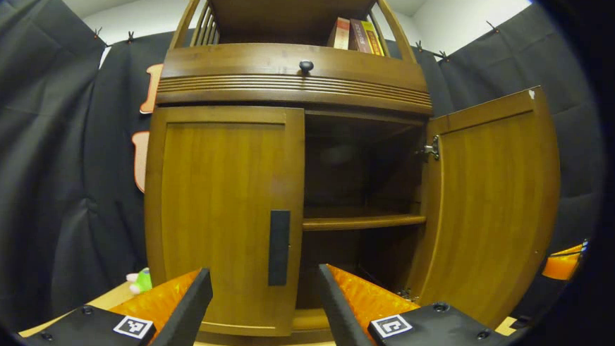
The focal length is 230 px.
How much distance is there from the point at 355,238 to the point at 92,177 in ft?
3.794

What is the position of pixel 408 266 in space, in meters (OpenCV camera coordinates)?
(0.257, 0.251, 0.469)

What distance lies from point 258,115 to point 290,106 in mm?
66

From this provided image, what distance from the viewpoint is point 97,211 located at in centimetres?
68.1

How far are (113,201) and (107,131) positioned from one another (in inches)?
15.68

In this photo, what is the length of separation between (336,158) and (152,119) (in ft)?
1.886

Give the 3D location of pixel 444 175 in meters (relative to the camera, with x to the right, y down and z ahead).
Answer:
(0.274, 0.008, 0.387)

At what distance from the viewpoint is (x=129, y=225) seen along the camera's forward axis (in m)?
0.796

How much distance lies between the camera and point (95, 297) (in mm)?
512

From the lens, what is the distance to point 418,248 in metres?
0.447

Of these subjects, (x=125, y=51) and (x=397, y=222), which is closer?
(x=397, y=222)

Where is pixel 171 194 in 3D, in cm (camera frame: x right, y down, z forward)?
(-24.2, 4.5, 35.0)

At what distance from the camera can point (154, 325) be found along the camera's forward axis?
0.056m

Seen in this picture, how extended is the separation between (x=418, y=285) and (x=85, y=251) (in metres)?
1.210

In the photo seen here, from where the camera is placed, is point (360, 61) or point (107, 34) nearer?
point (360, 61)

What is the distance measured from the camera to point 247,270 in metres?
0.373

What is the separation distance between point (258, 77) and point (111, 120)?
923 millimetres

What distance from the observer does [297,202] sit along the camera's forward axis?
0.395 m

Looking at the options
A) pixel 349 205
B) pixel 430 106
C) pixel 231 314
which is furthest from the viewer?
pixel 349 205

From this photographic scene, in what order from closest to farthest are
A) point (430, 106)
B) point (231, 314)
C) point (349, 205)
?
1. point (231, 314)
2. point (430, 106)
3. point (349, 205)

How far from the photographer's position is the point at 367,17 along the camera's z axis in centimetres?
68.5

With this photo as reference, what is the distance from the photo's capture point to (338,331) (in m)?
0.087

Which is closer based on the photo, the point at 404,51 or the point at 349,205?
the point at 404,51
